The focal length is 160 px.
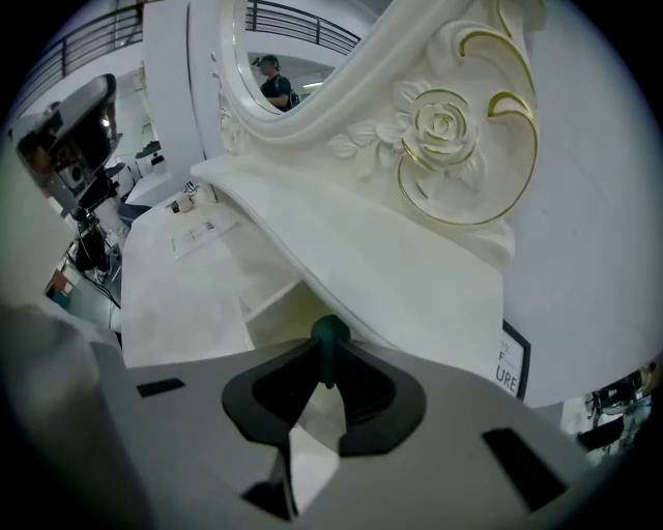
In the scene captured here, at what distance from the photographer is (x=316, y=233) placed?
0.14m

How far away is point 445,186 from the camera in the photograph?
0.12 meters

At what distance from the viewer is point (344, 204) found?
17.7 centimetres

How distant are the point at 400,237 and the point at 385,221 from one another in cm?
2.7

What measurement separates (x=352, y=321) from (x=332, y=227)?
8.8 cm

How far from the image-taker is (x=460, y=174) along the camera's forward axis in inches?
4.01

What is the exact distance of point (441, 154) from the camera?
0.309 feet

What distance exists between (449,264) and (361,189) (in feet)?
0.44

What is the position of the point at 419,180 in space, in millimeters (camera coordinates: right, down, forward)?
(85, -80, 132)

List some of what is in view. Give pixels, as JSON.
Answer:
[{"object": "open drawer", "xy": [271, 308]}]

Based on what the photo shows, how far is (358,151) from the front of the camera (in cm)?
15.9

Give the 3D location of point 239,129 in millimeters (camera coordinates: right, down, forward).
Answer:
(-230, -330, 286)

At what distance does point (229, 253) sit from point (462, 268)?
0.32m

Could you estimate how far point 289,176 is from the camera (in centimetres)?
23.2

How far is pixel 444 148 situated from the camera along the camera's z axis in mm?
90

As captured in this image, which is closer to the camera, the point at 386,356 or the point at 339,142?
the point at 386,356

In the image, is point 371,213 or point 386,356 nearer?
point 386,356

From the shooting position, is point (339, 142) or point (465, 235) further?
point (339, 142)
